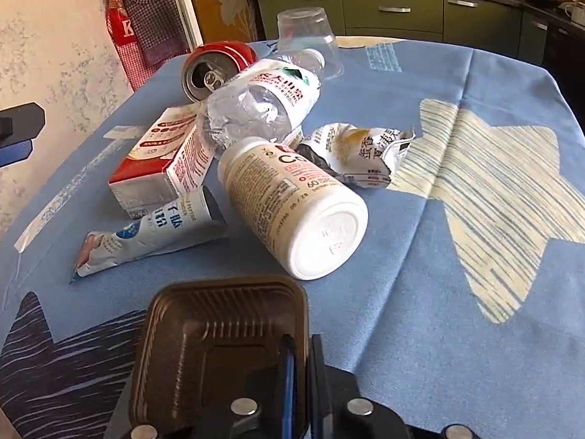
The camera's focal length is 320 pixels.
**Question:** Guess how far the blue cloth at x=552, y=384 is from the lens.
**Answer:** Approx. 10.1 centimetres.

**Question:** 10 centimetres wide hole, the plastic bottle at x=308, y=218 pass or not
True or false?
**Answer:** True.

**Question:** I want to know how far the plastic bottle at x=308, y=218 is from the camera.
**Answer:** Approx. 12.1 centimetres.

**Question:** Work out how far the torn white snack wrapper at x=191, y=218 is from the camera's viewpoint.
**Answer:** Approx. 15.3 centimetres.

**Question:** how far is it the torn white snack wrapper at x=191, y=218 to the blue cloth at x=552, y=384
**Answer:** Approx. 19.3 centimetres.

